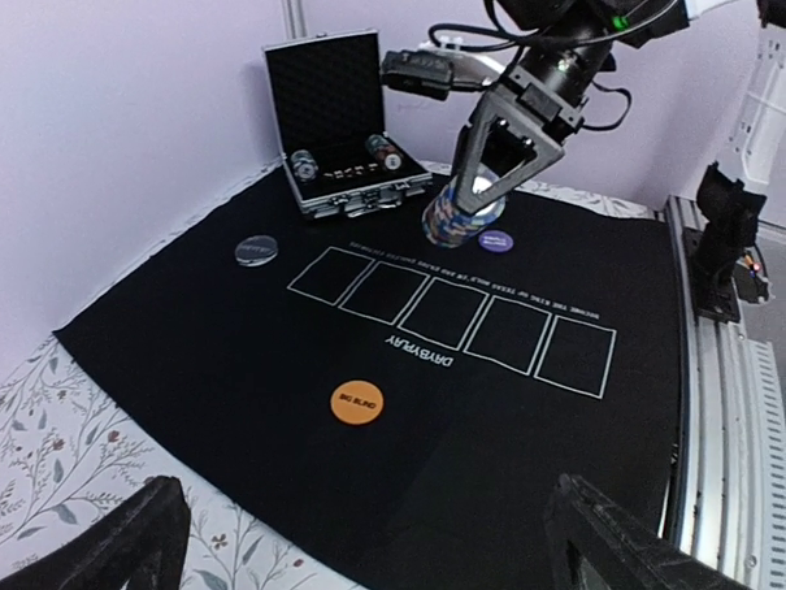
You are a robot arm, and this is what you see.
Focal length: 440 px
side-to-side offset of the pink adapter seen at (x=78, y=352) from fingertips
There isn't a pink adapter in this view.
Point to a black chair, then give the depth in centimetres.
This photo doesn't show any black chair.
Could you estimate how far the printed card boxes seen at (x=448, y=317) is from the fingertips of the gripper?
About 39.5 cm straight-line.
